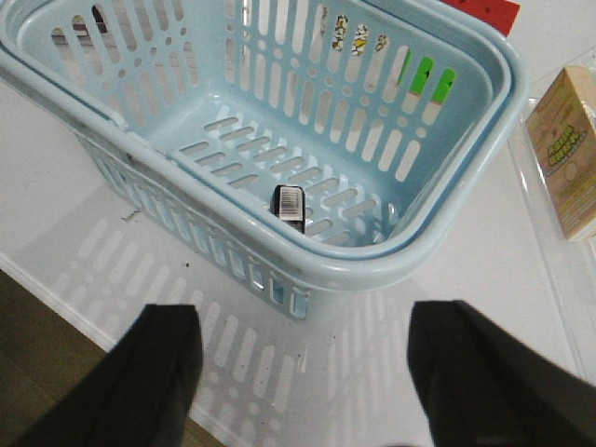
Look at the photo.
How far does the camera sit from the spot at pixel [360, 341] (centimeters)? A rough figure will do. 39cm from the camera.
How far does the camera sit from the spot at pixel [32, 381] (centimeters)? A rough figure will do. 111cm from the camera.
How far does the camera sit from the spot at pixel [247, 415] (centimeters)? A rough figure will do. 35cm from the camera.
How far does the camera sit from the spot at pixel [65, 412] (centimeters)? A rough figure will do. 8cm from the camera.
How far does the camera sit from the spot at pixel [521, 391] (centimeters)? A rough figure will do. 8cm from the camera.
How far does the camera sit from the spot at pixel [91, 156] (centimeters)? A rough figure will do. 38cm from the camera.
